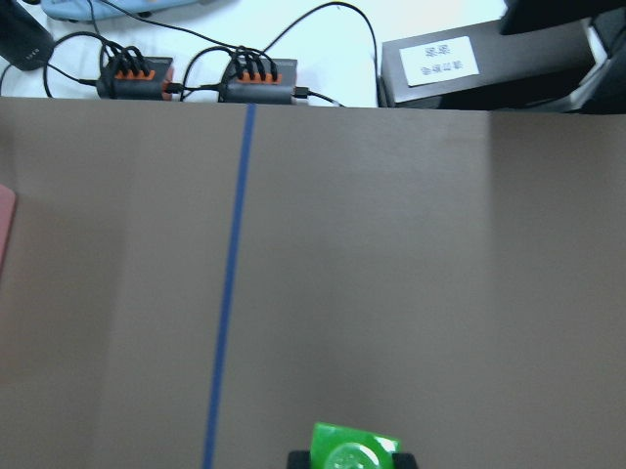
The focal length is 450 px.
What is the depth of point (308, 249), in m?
0.46
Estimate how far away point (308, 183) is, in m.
0.47
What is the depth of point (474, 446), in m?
0.40
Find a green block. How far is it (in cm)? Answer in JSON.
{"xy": [337, 447], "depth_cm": 15.7}
